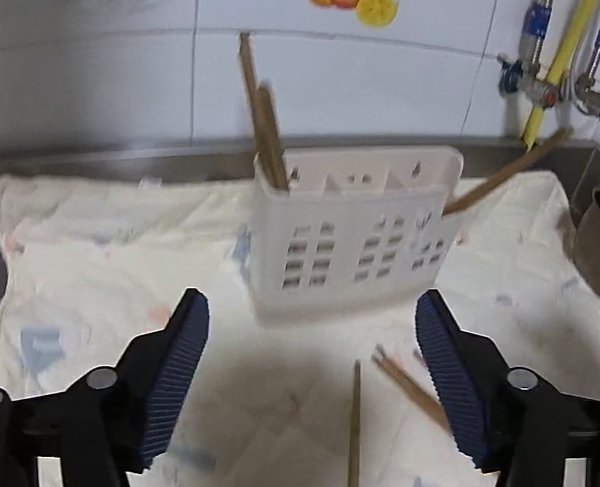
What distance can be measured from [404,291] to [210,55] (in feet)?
0.966

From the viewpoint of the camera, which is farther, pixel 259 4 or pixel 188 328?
pixel 259 4

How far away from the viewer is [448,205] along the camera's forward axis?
359mm

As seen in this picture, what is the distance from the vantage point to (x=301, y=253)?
32.1 cm

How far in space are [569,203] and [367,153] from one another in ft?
1.655

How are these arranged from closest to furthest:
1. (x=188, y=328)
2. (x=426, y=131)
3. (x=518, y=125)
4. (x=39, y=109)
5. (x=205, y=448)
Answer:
(x=188, y=328), (x=205, y=448), (x=39, y=109), (x=426, y=131), (x=518, y=125)

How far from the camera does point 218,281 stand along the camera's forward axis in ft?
1.317

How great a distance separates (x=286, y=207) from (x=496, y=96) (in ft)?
1.170

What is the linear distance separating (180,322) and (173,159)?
300mm

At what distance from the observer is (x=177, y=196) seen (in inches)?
14.70

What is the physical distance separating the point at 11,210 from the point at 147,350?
0.342 meters

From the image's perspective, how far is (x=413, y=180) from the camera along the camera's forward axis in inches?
15.17

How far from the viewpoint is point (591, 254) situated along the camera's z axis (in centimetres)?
43.6

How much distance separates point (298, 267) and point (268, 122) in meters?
0.132

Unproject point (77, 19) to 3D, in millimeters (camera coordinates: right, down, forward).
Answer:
(-199, -189, 284)

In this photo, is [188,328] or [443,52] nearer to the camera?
[188,328]

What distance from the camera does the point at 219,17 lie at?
32.3cm

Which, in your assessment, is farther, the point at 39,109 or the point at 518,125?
the point at 518,125

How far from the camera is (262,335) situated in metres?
0.361

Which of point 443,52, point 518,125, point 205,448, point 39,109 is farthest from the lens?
point 518,125

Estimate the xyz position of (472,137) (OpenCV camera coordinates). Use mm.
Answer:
(227, -136, 494)

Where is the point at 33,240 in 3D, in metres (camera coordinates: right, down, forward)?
(-0.267, 0.005, 0.352)

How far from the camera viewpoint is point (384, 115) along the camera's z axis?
44.2cm
